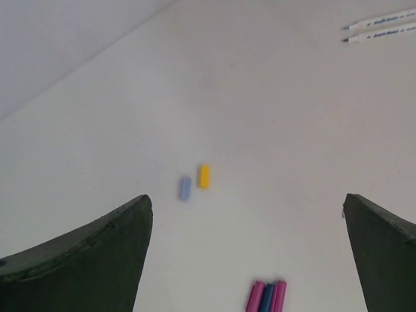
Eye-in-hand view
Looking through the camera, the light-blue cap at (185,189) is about 44 centimetres away.
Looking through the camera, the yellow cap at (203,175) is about 44 centimetres away.
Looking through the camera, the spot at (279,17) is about 49 centimetres away.
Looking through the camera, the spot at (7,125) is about 60 centimetres away.
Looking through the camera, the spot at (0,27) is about 49 centimetres away.
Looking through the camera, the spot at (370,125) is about 39 centimetres away.
